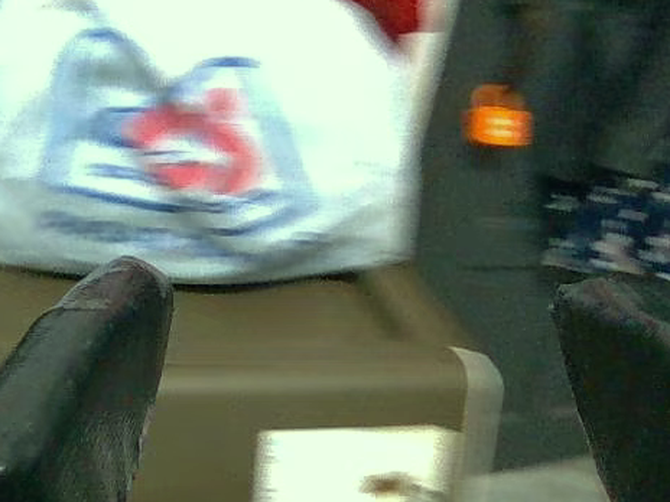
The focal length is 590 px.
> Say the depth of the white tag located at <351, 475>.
31.3 cm
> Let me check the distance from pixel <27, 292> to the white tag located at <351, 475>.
21.4 cm
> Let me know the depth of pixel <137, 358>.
8.1 cm
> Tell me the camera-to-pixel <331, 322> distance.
36.2 cm
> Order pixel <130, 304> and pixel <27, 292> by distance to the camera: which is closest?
pixel <130, 304>
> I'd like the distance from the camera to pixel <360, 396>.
30.7 cm
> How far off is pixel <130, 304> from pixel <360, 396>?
24.2 cm
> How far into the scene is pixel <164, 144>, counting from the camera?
34.4 cm
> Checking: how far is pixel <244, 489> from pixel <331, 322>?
11.0 cm
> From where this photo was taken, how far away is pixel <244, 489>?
30.0 cm
